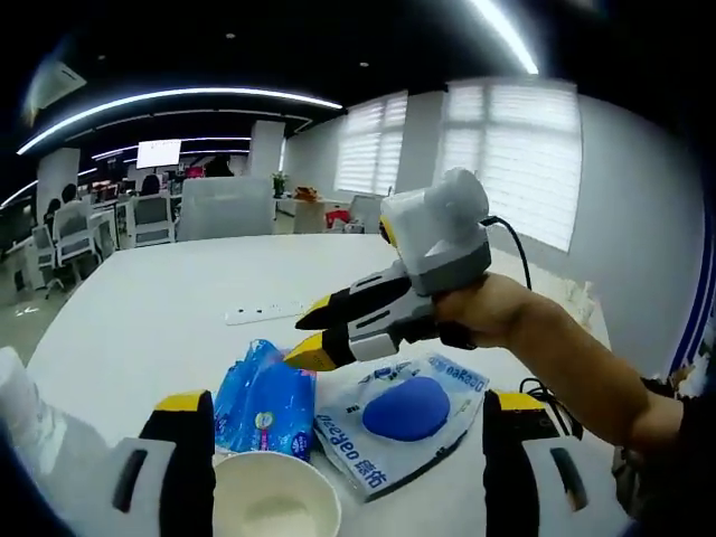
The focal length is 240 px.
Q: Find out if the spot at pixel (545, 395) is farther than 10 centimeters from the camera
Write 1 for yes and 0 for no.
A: 1
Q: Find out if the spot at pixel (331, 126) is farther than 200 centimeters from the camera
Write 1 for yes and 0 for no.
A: 1
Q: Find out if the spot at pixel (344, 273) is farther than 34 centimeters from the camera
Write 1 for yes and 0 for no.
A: 1
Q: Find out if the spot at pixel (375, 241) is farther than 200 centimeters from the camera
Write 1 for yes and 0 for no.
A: 0
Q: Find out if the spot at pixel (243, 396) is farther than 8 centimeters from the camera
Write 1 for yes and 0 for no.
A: 1
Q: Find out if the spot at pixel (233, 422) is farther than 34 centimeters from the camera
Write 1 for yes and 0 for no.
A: 0
